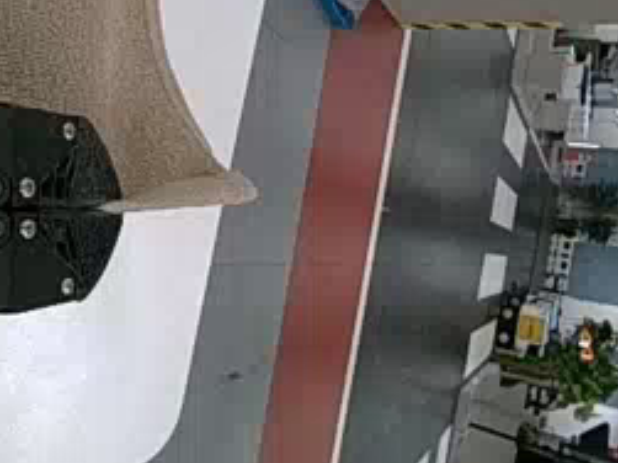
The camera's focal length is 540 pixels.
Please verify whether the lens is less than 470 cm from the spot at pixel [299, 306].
yes
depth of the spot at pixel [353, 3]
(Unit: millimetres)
2070
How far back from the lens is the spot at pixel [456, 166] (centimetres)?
448.3
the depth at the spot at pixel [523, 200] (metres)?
8.735
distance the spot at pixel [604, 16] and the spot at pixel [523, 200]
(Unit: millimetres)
6775
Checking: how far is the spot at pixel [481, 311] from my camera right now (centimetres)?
685.1
